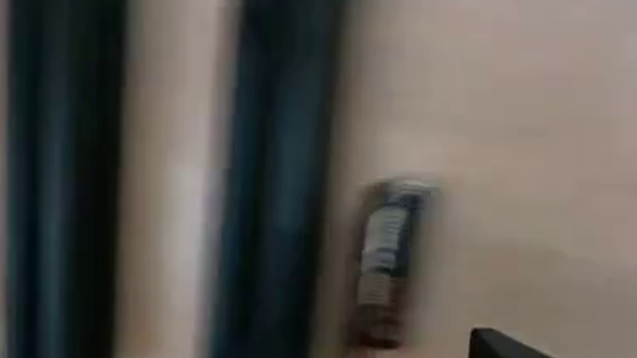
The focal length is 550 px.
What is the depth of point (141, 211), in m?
0.14
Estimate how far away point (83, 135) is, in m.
0.12
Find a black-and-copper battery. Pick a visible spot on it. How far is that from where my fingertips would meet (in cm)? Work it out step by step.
Where the fingertips would meet: pixel (383, 356), depth ≈ 11.0 cm
Black-and-copper battery: pixel (399, 198), depth ≈ 12.0 cm
Forward = object depth - fingertip depth = 12.0 - 11.0 = 1.0 cm
Right of the fingertips ≈ 0.4 cm
Down from the fingertips ≈ -3.3 cm
Total distance = sqrt(forward^2 + right^2 + down^2) = sqrt(1.0^2 + 0.4^2 + (-3.3)^2) = 3.5 cm
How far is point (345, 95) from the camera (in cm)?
12.1
